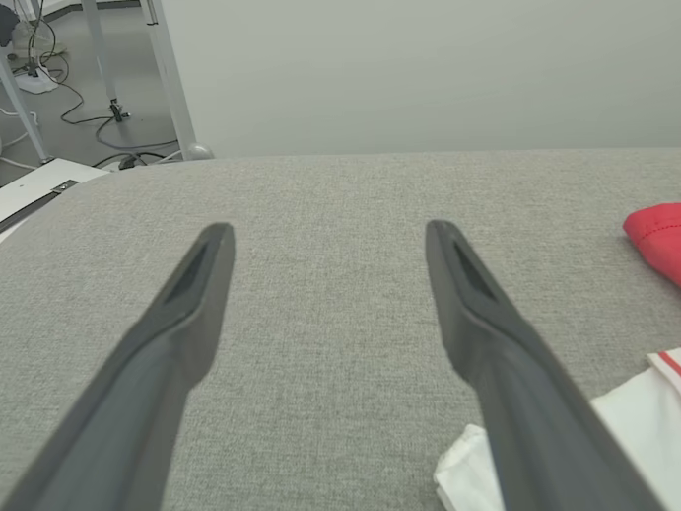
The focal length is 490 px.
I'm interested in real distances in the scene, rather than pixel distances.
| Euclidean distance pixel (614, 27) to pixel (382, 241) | 399 mm |
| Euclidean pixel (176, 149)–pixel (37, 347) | 984 mm |
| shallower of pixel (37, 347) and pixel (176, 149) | pixel (37, 347) |
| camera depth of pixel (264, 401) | 213 mm |
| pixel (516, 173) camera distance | 348 mm |
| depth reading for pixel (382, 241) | 290 mm |
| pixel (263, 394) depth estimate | 216 mm |
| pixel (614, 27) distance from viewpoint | 488 mm |
